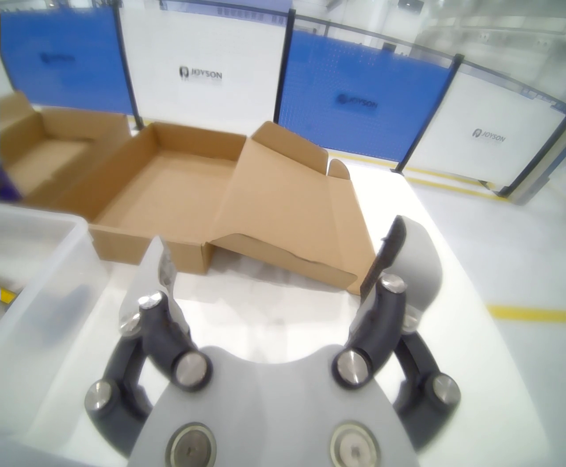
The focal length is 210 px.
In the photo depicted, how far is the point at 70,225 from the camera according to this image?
21.3cm

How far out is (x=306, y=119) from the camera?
84.24 inches

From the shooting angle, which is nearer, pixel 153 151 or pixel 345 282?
pixel 345 282

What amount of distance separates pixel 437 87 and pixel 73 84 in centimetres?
358.9

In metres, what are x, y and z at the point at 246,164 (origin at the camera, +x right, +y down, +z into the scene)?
(-0.057, -0.113, 0.393)

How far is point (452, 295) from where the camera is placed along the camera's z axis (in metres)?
0.332

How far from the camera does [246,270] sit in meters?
0.310

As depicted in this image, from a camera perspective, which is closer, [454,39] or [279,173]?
[279,173]

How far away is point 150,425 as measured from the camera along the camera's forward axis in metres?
0.048

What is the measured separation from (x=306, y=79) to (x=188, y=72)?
108.4cm

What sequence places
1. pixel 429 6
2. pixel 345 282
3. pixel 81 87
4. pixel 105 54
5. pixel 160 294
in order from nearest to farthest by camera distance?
1. pixel 160 294
2. pixel 345 282
3. pixel 429 6
4. pixel 105 54
5. pixel 81 87

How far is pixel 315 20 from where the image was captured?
5.304ft

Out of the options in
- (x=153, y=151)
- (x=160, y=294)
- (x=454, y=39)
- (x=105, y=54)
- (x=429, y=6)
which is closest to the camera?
(x=160, y=294)

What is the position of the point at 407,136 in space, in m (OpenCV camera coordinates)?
(1.415, -0.961, 2.214)

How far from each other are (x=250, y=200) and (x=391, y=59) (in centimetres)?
225.9

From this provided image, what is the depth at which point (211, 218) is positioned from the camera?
1.215ft

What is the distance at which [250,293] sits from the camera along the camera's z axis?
0.287 m

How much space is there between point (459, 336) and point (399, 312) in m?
0.337

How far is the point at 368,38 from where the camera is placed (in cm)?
168.0

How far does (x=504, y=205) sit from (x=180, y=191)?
3.634 meters

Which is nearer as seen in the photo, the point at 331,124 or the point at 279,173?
the point at 279,173

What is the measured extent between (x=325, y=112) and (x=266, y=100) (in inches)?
23.36

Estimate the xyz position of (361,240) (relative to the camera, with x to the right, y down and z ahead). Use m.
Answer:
(0.154, 0.027, 0.385)
